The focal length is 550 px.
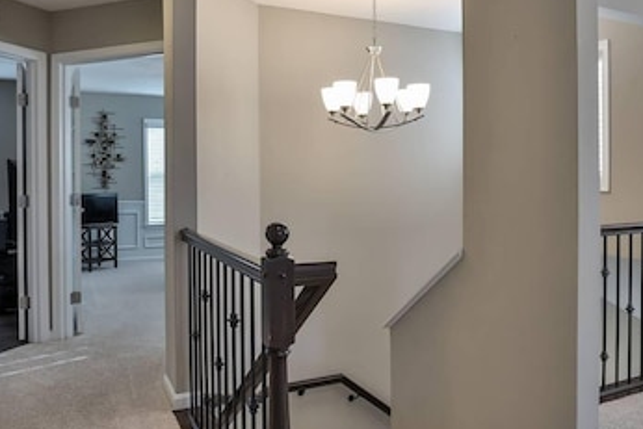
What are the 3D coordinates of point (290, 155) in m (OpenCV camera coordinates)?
(-0.23, -0.47, 4.28)

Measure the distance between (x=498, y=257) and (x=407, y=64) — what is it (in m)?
2.87

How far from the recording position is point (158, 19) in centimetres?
366

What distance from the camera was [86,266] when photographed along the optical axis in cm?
796

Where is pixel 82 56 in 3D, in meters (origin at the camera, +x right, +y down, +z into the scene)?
(-1.68, -1.12, 3.90)

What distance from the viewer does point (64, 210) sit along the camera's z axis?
4.03m

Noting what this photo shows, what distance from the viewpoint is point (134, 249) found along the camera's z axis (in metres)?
8.74

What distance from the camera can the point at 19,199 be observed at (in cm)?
398

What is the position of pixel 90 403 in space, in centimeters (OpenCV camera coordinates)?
(-123, 101, 299)

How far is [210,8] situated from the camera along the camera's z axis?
3.47 metres

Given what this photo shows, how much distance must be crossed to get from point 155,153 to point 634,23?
726cm

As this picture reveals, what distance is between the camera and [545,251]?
210 centimetres

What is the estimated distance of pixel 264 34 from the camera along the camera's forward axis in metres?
4.19

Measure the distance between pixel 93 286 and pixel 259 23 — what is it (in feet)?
13.0

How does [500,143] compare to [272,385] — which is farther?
[500,143]

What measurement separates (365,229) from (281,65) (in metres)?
1.51

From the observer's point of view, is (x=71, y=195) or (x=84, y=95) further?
(x=84, y=95)

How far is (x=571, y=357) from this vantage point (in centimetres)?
199

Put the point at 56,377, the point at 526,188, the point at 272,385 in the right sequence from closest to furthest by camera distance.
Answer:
the point at 272,385, the point at 526,188, the point at 56,377

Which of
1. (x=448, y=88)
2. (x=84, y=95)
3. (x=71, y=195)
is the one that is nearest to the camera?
(x=71, y=195)

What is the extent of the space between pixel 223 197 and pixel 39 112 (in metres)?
1.55

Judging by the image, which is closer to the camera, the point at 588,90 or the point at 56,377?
the point at 588,90

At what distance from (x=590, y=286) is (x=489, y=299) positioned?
1.78ft
